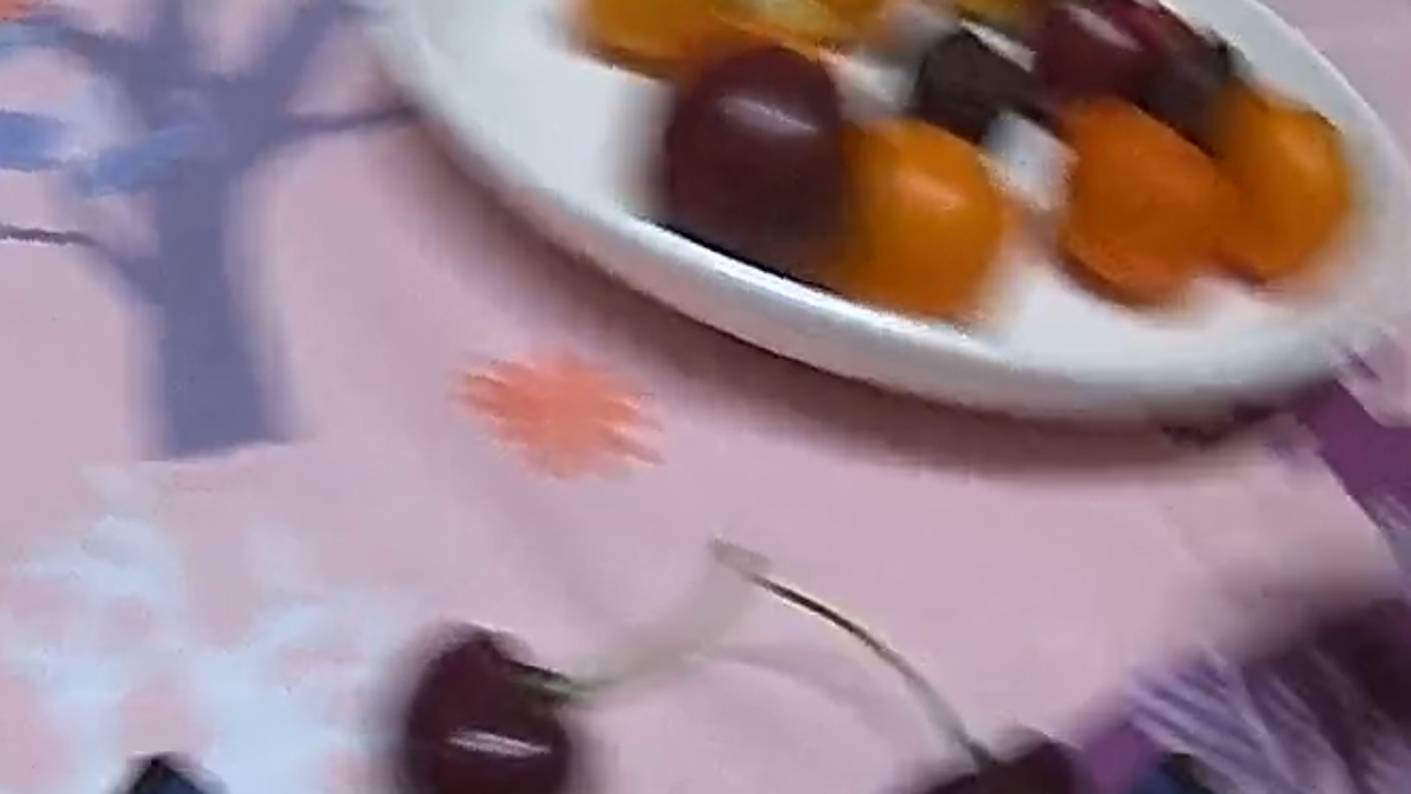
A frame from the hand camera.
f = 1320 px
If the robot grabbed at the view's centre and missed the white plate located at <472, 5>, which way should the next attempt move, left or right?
Left.

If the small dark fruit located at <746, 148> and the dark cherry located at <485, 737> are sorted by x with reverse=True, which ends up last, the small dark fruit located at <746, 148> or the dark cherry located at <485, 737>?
The dark cherry.

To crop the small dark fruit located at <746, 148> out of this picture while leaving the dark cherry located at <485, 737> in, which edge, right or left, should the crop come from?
Right.

